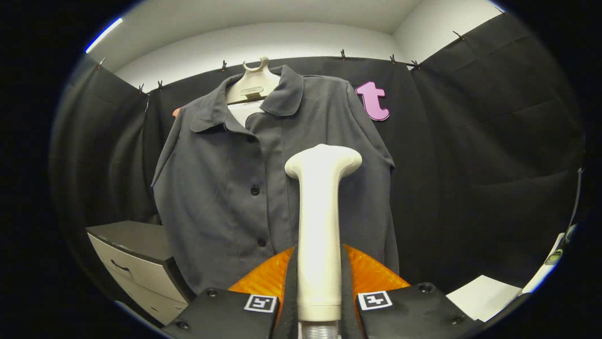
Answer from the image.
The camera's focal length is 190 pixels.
Using depth, how far is the garment steamer located at (319,225) from the point at (159,138)? Round it. Answer: The distance is about 52 inches.
Using depth, how far is the point at (192,150) from the grey shirt located at (268,186)? Round it. Answer: The distance is about 7 inches.
Using depth, how far is the point at (316,305) from the point at (225,113)? Round it. Answer: The distance is about 13 inches.
Using depth, how far is the point at (200,286) from the point at (400,103)? Round it. Answer: The distance is about 50 inches.
